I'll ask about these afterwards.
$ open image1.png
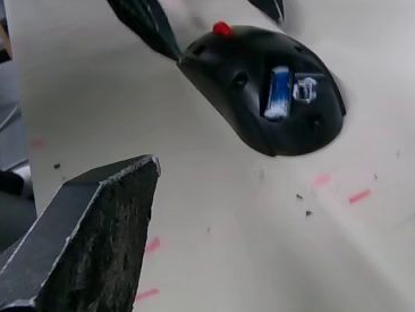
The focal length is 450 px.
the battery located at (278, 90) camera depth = 0.220 meters
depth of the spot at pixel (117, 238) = 0.080 meters
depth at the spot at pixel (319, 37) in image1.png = 0.285 meters
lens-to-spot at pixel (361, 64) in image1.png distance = 0.261 meters
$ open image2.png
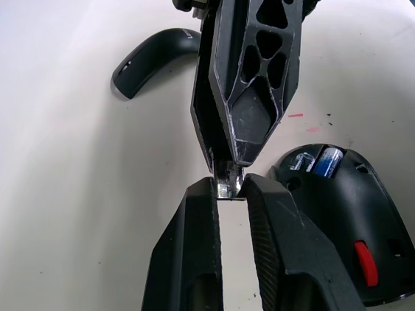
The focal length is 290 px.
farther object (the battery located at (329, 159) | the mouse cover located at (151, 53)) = the mouse cover
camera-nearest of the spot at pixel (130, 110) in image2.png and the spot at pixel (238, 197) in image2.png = the spot at pixel (238, 197) in image2.png
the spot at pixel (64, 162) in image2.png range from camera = 0.264 meters
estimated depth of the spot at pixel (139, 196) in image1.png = 0.091 meters
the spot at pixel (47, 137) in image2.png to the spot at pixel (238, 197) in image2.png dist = 0.264 meters
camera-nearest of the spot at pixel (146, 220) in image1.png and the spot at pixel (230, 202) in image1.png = the spot at pixel (146, 220) in image1.png
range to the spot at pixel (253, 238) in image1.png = 0.192 meters
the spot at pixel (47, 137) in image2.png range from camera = 0.292 meters
